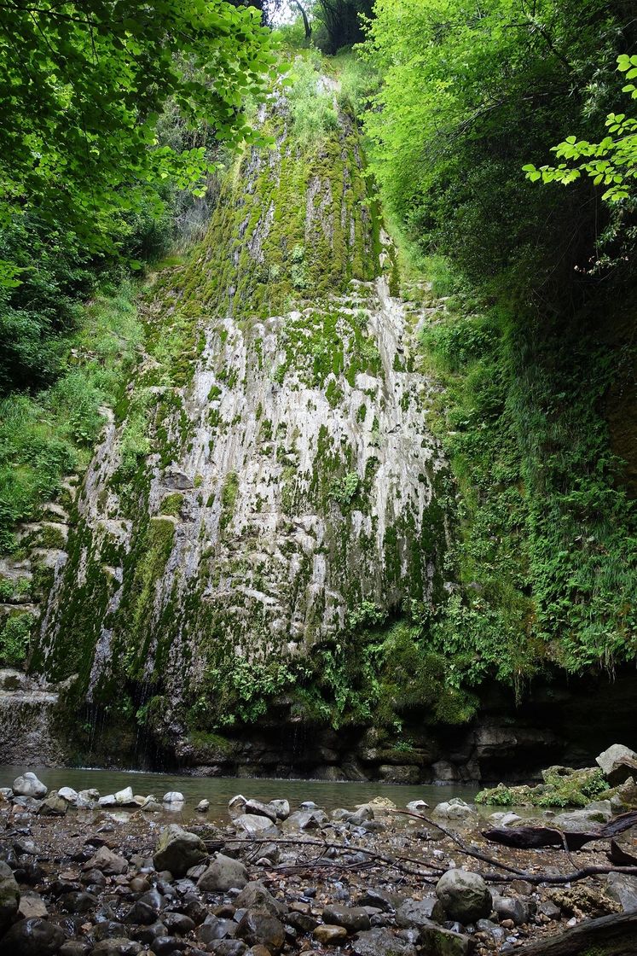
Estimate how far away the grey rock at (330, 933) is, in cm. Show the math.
Opposite edges: (312, 933), (347, 937)
Actual span: about 14.7 cm
Span in pixels = sqrt((347 - 312)^2 + (937 - 933)^2) = 35 px
Focal length: about 510 px
Depth = focal length * actual span / span in pixels = 510 * 14.7 / 35 = 214.2 cm
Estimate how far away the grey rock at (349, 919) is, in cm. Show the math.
Opposite edges: (321, 915), (370, 923)
Actual span: about 22.1 cm
Span in pixels = sqrt((370 - 321)^2 + (923 - 915)^2) = 50 px
Depth = focal length * actual span / span in pixels = 510 * 22.1 / 50 = 225.4 cm
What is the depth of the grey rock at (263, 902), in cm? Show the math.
Opposite edges: (236, 898), (286, 909)
Actual span: about 23.5 cm
Span in pixels = sqrt((286 - 236)^2 + (909 - 898)^2) = 51 px
Depth = focal length * actual span / span in pixels = 510 * 23.5 / 51 = 235.0 cm
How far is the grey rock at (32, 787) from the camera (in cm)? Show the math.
Opposite edges: (11, 789), (47, 789)
Actual span: about 35.9 cm
Span in pixels = 47 - 11 = 36 px
Depth = focal length * actual span / span in pixels = 510 * 35.9 / 36 = 508.6 cm
